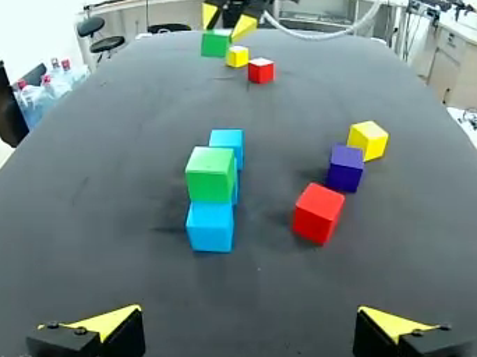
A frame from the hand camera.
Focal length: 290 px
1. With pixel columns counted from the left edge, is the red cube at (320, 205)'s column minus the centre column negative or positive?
positive
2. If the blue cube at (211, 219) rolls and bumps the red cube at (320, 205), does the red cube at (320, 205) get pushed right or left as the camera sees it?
right
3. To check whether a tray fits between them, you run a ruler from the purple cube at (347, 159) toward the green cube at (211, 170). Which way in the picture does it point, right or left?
left
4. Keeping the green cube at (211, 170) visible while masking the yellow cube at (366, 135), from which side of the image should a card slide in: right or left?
right
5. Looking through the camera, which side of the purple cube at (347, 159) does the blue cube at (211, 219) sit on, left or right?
left
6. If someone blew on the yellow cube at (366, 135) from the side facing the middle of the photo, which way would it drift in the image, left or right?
right
